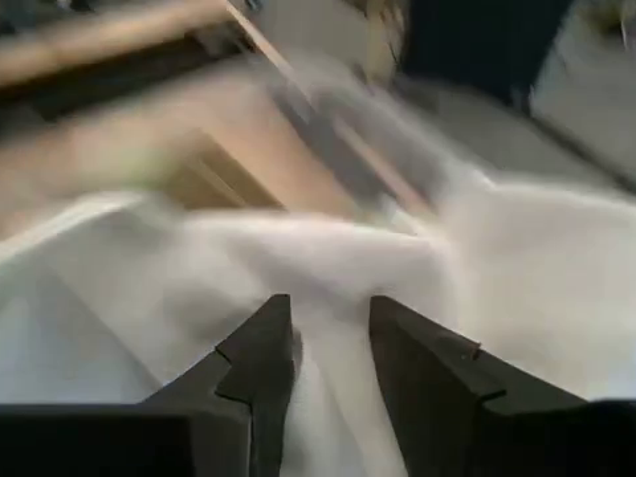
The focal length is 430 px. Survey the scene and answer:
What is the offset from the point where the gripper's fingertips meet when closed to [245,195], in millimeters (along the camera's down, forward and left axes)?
(-54, 243, 65)

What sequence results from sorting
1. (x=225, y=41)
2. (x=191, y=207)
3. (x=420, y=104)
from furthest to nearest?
(x=420, y=104) → (x=225, y=41) → (x=191, y=207)

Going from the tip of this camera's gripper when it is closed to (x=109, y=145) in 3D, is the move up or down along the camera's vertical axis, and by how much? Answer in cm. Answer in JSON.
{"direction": "up", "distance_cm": 10.6}

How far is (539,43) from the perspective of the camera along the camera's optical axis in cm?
164.6

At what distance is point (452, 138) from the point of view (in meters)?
1.70

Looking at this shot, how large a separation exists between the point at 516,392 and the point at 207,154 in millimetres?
358

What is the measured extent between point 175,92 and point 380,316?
40.6 cm

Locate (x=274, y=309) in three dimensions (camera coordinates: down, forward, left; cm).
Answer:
(1.6, 9.5, 1.0)

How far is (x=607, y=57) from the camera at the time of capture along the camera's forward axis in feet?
6.71

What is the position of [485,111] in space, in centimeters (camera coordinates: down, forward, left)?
(-52.0, 179.8, -68.6)

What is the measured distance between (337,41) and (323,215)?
6.654 ft

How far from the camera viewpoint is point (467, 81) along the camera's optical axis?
71.42 inches

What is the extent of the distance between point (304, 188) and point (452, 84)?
1699 mm

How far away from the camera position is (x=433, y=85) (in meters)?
1.89

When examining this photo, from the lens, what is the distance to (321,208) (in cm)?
34.5

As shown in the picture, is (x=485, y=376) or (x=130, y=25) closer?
(x=485, y=376)

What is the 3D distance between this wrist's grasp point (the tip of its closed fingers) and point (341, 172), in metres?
0.27

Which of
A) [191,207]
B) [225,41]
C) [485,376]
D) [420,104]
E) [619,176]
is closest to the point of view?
[485,376]

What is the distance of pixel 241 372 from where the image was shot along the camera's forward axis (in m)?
0.07

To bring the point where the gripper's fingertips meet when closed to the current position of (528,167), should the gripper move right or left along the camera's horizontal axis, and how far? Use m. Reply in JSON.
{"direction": "right", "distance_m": 0.761}

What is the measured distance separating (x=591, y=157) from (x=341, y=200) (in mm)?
1655

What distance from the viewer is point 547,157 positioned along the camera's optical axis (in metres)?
1.64

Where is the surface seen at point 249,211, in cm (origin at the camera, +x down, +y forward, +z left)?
(-2.2, 34.1, 5.5)

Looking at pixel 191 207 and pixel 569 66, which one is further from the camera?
pixel 569 66

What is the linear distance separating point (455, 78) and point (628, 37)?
3.452 feet

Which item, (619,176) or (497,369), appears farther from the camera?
(619,176)

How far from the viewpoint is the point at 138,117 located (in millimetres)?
412
